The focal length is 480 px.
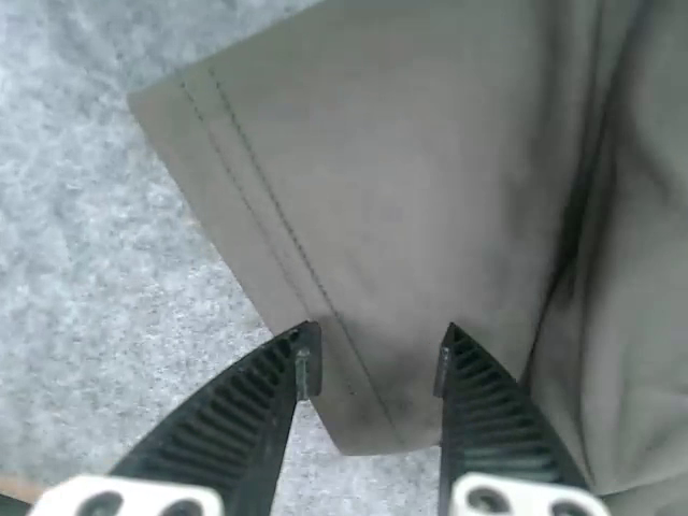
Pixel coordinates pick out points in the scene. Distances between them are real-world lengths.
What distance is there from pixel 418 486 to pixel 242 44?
14.4 cm

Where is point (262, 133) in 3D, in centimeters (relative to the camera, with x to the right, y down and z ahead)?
(-2.1, -2.9, 11.3)

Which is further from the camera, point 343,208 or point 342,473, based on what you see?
point 342,473

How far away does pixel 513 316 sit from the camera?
13.5 centimetres

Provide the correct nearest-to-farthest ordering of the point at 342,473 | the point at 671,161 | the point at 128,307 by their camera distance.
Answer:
the point at 671,161, the point at 128,307, the point at 342,473

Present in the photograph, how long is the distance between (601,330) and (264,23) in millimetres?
107

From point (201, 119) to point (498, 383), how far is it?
0.087 meters

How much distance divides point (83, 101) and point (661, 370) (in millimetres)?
153

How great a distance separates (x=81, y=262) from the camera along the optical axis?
12.1 centimetres

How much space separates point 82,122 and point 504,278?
10.9cm

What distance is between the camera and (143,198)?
116mm

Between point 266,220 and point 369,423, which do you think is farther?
point 369,423

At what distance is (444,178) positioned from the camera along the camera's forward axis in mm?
120

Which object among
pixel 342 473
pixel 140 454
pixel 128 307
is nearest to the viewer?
pixel 140 454

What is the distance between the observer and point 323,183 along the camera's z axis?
119 millimetres

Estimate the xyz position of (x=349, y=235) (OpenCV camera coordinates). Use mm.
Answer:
(-1, -6, 125)

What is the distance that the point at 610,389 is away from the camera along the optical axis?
0.417ft

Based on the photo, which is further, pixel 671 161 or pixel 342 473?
pixel 342 473

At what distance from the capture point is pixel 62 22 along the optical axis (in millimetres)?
97

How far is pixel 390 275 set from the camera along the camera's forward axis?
13.0 cm

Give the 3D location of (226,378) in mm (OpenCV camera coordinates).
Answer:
(-27, 26, 104)

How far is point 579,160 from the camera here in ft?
0.389
